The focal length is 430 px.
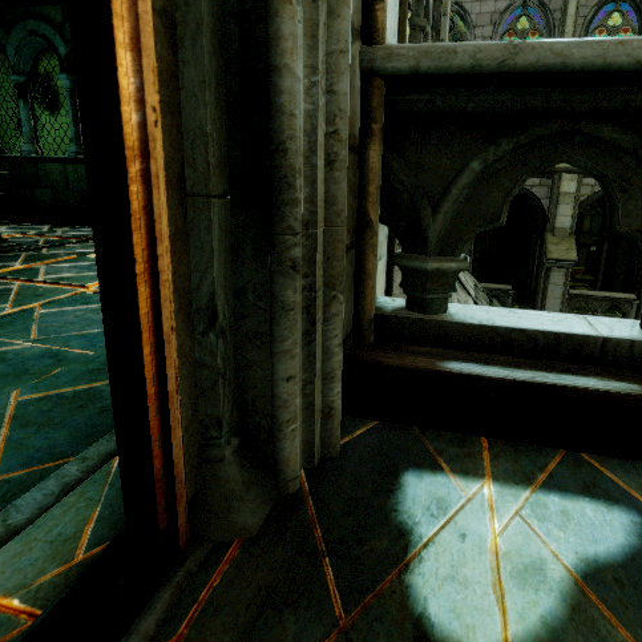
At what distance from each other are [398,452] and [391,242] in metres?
1.02

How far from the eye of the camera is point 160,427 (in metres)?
0.94

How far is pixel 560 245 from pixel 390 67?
1403cm

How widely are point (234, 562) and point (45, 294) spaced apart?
135 inches

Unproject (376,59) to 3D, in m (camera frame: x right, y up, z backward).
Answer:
(0.18, 0.86, -1.30)

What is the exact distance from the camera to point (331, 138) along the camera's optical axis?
1070 millimetres

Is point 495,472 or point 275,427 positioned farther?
point 495,472

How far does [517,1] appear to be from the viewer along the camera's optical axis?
46.1 feet

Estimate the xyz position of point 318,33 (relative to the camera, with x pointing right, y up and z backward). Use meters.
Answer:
(-0.01, 0.68, -0.95)

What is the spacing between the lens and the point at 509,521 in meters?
1.12

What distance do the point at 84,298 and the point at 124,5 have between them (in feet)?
11.2

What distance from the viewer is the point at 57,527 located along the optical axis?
116cm

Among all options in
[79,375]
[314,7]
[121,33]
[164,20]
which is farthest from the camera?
[79,375]

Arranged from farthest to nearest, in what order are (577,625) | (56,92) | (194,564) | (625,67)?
(56,92), (625,67), (194,564), (577,625)

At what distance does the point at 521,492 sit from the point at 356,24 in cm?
149

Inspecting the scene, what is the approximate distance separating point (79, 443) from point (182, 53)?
1.44 metres

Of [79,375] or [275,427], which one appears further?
[79,375]

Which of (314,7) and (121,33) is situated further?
(314,7)

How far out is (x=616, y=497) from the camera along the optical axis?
1185 mm

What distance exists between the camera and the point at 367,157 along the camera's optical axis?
143 cm

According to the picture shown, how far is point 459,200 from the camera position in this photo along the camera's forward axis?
150cm

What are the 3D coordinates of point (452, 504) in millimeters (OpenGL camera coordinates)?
(362, -491, -1182)

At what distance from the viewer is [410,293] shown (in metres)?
1.65
